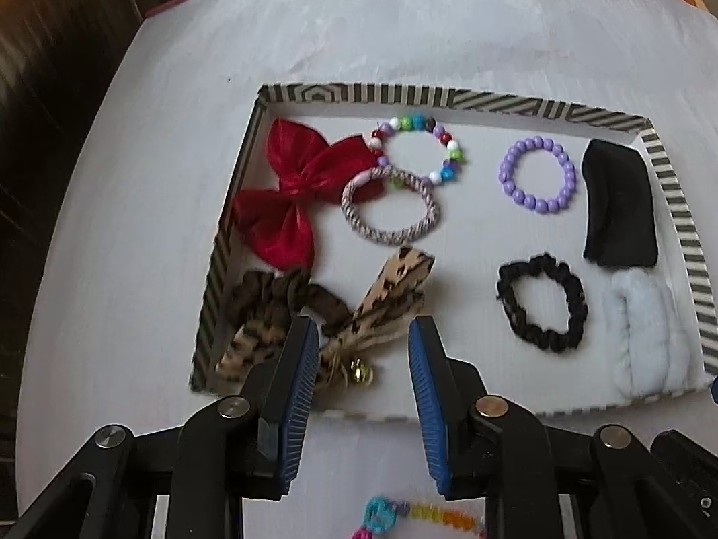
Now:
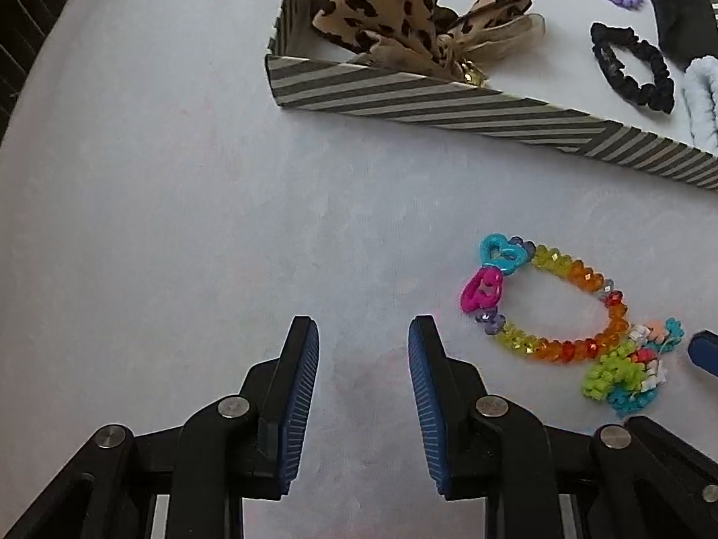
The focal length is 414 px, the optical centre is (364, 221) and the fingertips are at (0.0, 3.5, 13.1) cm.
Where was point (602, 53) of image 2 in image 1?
[504, 303]
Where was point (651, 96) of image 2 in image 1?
[552, 342]
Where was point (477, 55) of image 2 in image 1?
[366, 352]
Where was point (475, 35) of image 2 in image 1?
[363, 334]
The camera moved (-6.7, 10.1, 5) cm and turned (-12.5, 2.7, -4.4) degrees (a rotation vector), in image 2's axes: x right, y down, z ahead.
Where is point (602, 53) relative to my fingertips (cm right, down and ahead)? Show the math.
In image 1: (504, 303)
Lens distortion: too large to triangulate
Depth ≈ 19.9 cm
Right of the camera ≈ 13.9 cm
Down from the camera ≈ -9.9 cm
Offset = (right, down, depth) - fingertips = (13.9, -9.9, 19.9) - (0.0, 3.5, 13.1) = (13.9, -13.4, 6.8) cm
Is that point where the fingertips would close? no
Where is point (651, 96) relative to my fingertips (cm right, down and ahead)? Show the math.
In image 1: (552, 342)
Lens distortion: too large to triangulate
Depth ≈ 18.9 cm
Right of the camera ≈ 16.6 cm
Down from the camera ≈ -7.2 cm
Offset = (right, down, depth) - fingertips = (16.6, -7.2, 18.9) - (0.0, 3.5, 13.1) = (16.6, -10.7, 5.8) cm
Is that point where the fingertips would close? no
